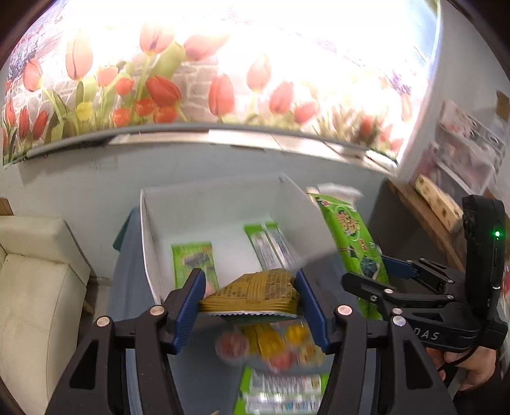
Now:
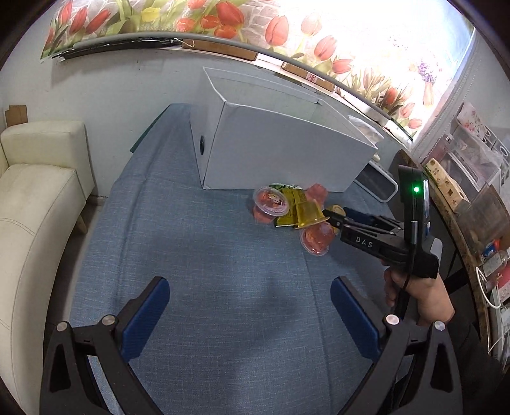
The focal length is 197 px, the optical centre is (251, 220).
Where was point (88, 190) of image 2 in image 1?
[85, 276]
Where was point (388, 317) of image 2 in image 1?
on the gripper
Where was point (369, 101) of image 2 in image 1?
[342, 141]
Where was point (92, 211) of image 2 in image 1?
[95, 290]
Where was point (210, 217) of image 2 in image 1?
[186, 362]
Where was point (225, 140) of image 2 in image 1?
hidden
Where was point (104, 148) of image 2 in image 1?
[90, 240]
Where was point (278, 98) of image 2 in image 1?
[234, 193]
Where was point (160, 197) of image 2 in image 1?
hidden
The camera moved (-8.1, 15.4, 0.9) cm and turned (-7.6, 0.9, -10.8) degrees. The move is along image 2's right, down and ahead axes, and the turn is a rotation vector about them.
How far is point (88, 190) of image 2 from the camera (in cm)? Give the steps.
In image 1: (85, 276)
Lens distortion: too large to triangulate
Depth ≈ 62.1 cm
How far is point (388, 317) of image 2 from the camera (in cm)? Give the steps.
In image 1: it moves with the camera, so can't triangulate
Depth ≈ 6.5 cm
